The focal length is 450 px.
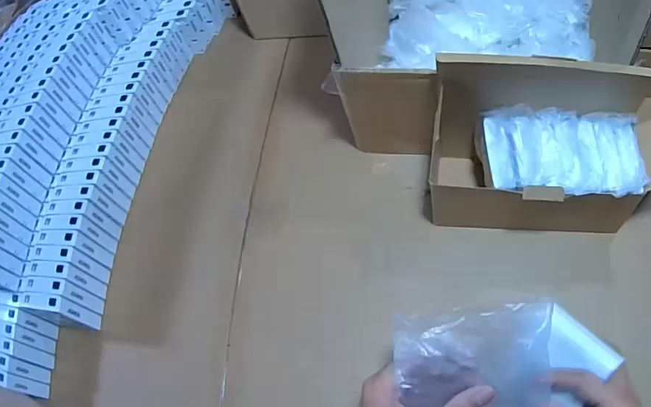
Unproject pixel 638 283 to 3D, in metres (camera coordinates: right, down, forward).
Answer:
(0.338, 0.093, 0.404)

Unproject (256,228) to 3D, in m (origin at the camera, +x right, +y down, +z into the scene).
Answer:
(-0.086, 0.030, 0.556)

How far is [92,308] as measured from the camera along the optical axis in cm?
53.6

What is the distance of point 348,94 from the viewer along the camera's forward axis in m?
0.469

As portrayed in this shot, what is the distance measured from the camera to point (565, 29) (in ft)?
1.585

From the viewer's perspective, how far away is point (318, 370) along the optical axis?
1.511 feet

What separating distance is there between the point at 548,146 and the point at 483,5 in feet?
0.850

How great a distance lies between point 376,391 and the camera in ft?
1.031

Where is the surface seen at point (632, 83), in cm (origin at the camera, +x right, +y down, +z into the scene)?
(29.4, -12.0, 35.6)

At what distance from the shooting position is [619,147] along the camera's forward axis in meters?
0.380

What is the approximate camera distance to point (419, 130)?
471 mm

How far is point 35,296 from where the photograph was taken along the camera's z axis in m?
0.489

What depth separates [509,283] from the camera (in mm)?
449

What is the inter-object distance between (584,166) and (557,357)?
0.636 ft
